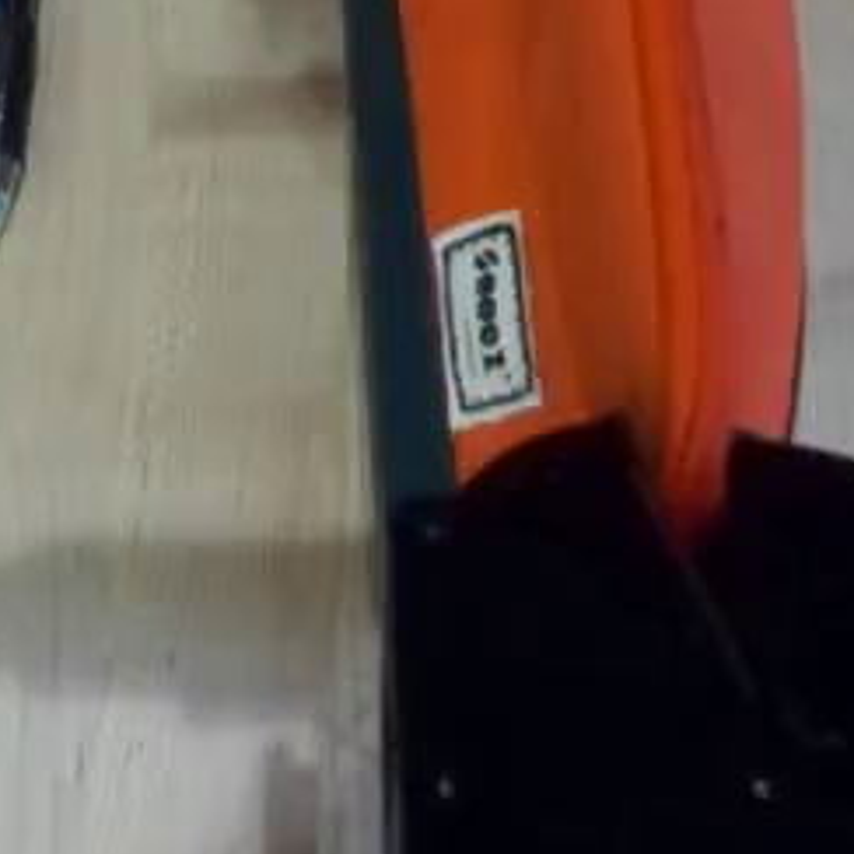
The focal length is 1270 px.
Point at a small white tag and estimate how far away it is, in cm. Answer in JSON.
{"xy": [477, 250], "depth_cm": 22.8}
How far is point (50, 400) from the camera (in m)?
0.270
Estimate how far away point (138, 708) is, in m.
0.254
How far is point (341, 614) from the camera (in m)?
0.260
